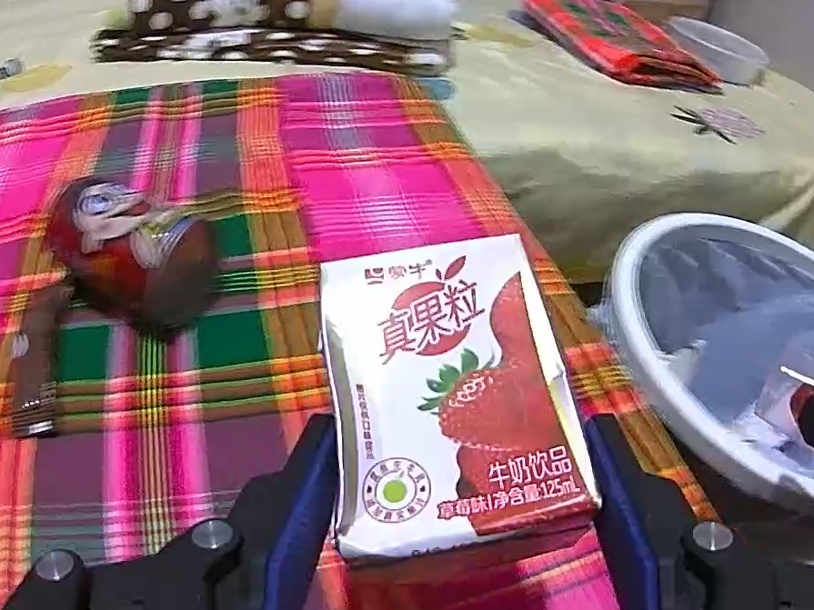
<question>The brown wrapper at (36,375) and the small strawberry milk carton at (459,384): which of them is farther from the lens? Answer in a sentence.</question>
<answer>As for the brown wrapper at (36,375) and the small strawberry milk carton at (459,384), the farther away is the brown wrapper.</answer>
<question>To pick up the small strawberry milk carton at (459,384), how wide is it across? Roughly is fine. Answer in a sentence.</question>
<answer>In reality, the small strawberry milk carton at (459,384) is 2in wide.</answer>
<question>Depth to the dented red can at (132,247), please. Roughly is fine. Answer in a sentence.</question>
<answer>The image puts the dented red can at (132,247) at a depth of 8in.</answer>
